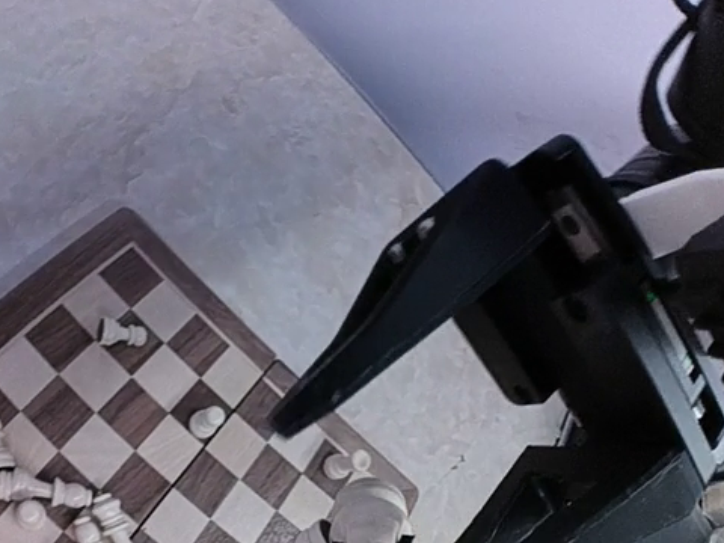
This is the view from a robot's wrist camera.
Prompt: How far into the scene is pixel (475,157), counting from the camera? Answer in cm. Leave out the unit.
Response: 65.5

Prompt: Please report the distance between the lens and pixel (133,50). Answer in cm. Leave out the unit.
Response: 42.5

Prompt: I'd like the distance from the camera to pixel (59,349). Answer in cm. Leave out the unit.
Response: 26.1

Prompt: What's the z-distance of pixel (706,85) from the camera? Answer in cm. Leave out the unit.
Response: 14.1

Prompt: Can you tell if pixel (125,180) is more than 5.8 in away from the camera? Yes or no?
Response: Yes

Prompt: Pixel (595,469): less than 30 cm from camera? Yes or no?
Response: Yes

